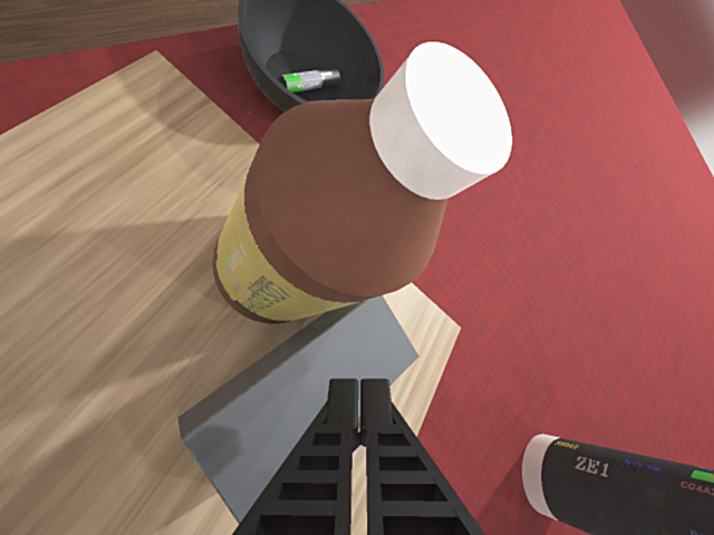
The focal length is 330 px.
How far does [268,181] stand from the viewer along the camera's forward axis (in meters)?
0.087

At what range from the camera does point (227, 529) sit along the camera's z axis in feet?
0.494

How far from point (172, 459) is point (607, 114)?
0.661 m

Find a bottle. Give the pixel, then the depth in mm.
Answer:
(353, 193), 79 mm

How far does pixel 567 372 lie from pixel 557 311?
0.185 feet

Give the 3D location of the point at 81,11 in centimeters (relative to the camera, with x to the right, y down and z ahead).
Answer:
(-38.4, -35.7, 45.9)

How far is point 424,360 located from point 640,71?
78.0 centimetres

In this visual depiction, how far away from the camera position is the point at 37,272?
0.139 metres

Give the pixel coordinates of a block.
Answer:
(289, 397)

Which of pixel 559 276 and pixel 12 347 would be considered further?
pixel 559 276

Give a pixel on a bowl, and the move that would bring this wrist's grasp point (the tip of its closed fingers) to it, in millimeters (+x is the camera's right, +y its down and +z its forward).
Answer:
(308, 48), offset (-35, -197, 110)

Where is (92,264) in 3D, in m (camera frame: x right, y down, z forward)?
(-0.120, -0.001, 0.149)

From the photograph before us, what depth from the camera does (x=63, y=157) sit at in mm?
152

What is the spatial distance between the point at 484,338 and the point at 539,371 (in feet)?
0.228

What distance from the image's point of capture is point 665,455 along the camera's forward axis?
35.4 cm

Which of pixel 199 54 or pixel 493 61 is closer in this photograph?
pixel 199 54

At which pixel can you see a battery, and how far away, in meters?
[310,79], 0.214 meters

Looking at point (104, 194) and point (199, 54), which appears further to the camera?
point (199, 54)

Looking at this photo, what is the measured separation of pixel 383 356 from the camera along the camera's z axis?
157 mm

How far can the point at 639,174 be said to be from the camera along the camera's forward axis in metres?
0.506

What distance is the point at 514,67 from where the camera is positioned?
38.8cm
